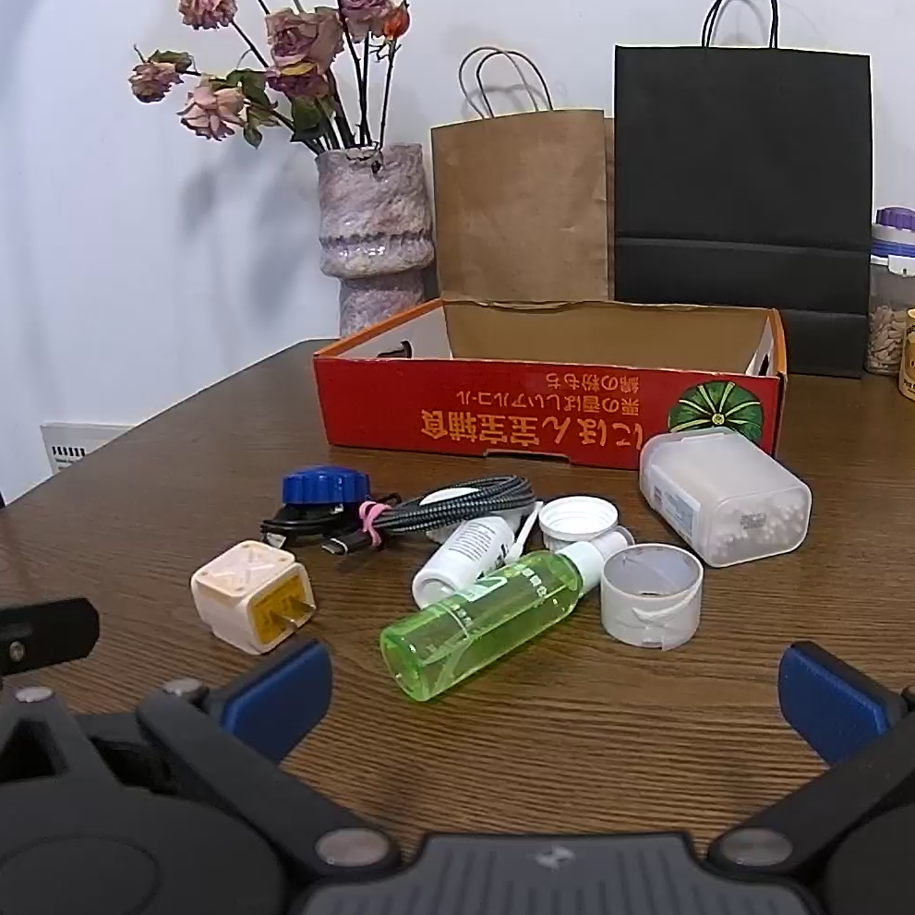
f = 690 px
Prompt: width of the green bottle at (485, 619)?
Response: About 3.2 cm.

